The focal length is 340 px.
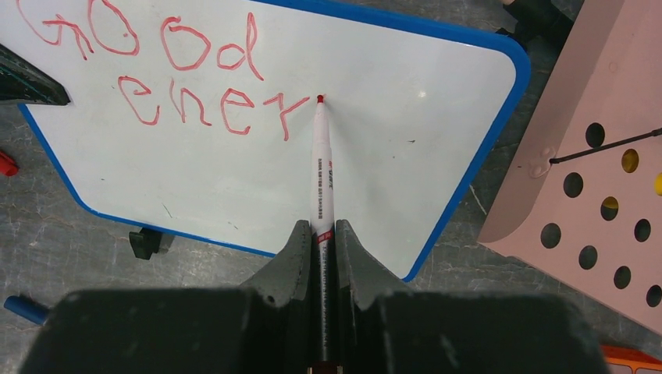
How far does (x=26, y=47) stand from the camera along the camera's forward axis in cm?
19.0

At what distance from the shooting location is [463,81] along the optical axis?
162 mm

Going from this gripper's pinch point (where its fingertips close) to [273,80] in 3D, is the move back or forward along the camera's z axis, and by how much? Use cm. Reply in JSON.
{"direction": "forward", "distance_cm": 3.0}

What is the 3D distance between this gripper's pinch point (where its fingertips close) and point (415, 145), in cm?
7.8

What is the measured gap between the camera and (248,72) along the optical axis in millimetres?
179

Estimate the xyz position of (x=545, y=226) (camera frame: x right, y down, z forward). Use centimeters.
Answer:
(16.3, 2.9, 25.3)

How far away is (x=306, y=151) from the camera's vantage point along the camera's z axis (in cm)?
21.0

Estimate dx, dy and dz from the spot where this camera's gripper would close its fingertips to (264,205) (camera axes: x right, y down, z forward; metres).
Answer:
(-0.048, -0.004, 0.104)

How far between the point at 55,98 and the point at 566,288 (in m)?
0.433

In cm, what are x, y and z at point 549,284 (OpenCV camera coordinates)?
(20.7, 9.0, 31.3)

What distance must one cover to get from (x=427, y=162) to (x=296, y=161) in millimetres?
81

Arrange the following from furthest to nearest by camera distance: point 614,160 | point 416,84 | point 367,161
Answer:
point 614,160 → point 367,161 → point 416,84

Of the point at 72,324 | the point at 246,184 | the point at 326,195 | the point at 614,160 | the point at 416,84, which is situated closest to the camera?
the point at 72,324

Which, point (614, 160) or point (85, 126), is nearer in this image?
point (85, 126)

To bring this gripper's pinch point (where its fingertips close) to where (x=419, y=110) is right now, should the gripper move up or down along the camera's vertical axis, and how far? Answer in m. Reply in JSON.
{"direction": "up", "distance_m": 0.058}

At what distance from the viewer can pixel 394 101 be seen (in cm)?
17.6

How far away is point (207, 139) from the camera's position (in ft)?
0.711

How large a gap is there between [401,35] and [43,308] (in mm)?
393

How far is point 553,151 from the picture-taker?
0.207 m

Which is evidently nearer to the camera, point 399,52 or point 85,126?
point 399,52

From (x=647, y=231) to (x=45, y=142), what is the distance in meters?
0.477

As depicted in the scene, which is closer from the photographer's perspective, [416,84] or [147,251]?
[416,84]

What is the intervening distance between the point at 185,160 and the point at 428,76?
0.167 meters

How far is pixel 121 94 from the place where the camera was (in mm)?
202

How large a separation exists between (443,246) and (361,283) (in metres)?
0.258

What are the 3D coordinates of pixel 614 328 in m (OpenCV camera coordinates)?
(0.265, 0.130, 0.311)

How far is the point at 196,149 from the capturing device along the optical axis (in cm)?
22.4
